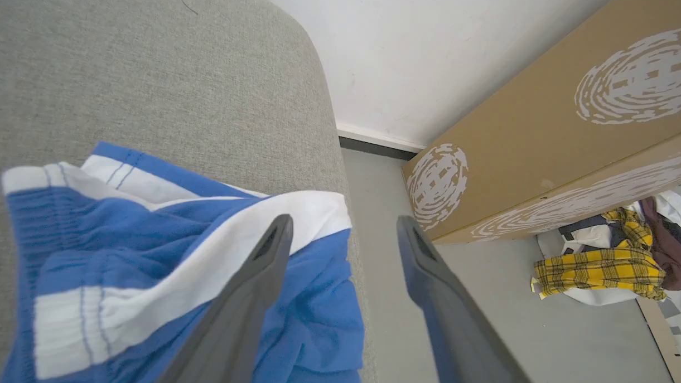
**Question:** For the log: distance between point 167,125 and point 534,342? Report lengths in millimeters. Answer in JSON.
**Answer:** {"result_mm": 1000}

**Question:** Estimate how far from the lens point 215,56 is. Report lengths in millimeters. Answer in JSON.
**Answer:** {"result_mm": 233}

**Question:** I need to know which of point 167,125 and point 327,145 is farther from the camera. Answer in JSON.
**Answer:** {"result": "point 327,145"}

